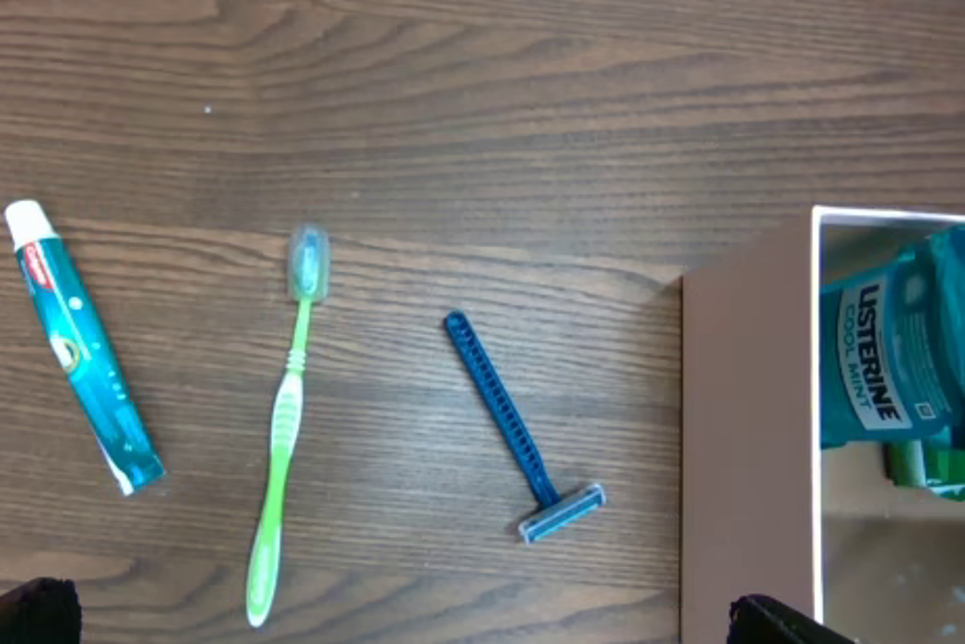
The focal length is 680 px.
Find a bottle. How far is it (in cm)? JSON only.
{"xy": [943, 337], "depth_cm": 21.5}
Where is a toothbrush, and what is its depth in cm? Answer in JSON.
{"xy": [310, 247], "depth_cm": 31.3}
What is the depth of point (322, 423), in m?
0.327
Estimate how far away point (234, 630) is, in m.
0.315
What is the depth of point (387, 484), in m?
0.326
